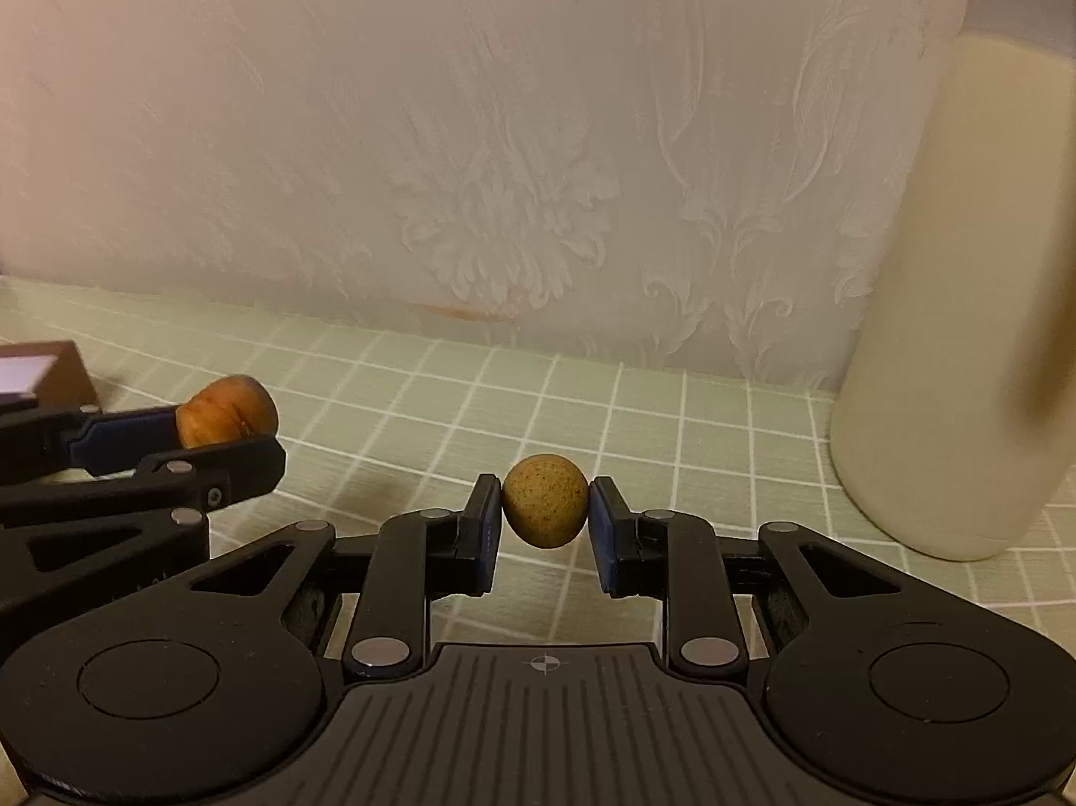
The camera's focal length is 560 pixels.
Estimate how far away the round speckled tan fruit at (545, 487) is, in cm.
14.3
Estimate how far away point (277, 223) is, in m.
0.366
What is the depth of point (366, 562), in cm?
8.5
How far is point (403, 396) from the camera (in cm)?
30.6
